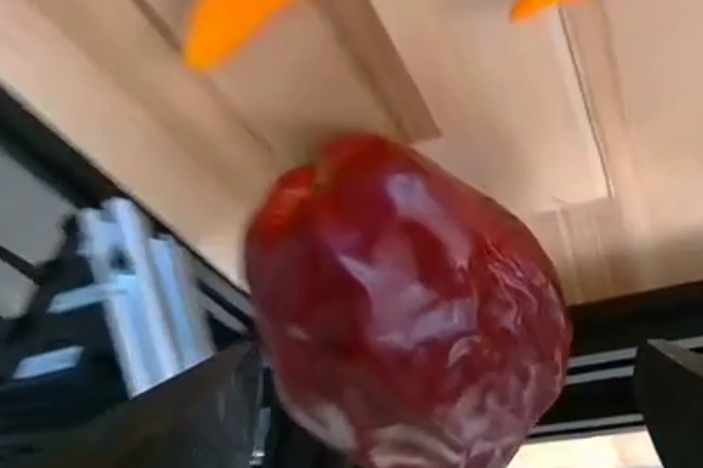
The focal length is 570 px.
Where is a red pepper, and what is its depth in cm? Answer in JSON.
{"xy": [414, 325], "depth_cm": 11.0}
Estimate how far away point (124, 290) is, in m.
0.171
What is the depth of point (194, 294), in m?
0.187
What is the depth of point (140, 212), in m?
0.177
